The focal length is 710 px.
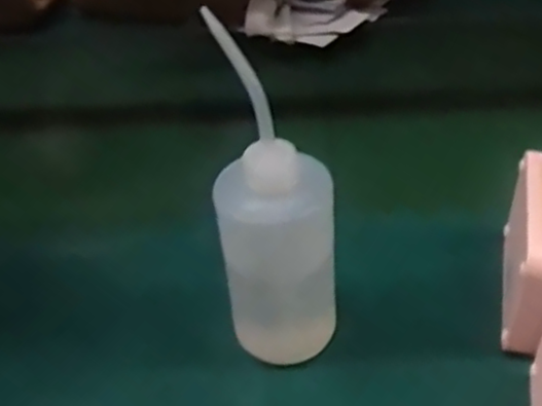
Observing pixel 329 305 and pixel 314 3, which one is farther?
pixel 314 3

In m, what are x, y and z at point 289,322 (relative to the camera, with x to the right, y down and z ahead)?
(0.013, 0.082, 0.492)

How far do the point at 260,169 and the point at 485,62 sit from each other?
1.997 feet

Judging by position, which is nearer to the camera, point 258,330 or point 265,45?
point 258,330

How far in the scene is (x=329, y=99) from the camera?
871 millimetres

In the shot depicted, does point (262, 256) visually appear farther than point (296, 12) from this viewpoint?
No

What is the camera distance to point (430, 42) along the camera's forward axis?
0.926m

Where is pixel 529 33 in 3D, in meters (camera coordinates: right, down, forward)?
(0.346, -0.228, 0.959)

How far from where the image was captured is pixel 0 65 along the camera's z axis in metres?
1.004

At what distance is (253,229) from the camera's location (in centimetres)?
43.8

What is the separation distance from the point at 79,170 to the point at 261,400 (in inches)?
15.71

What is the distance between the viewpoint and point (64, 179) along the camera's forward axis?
0.792m

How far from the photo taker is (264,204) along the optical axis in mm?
435

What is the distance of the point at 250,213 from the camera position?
1.437ft

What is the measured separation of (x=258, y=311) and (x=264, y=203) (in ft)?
0.294

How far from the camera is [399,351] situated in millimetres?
528

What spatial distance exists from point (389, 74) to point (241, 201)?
0.542m

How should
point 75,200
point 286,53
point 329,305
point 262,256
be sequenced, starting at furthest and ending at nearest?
point 286,53
point 75,200
point 329,305
point 262,256

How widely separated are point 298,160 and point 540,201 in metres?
0.174

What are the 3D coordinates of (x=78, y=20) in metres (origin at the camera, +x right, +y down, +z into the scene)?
(-0.260, -0.247, 0.962)

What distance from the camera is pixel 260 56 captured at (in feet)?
2.895

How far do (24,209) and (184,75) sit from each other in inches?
9.81

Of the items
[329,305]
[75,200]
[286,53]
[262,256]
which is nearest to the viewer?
[262,256]
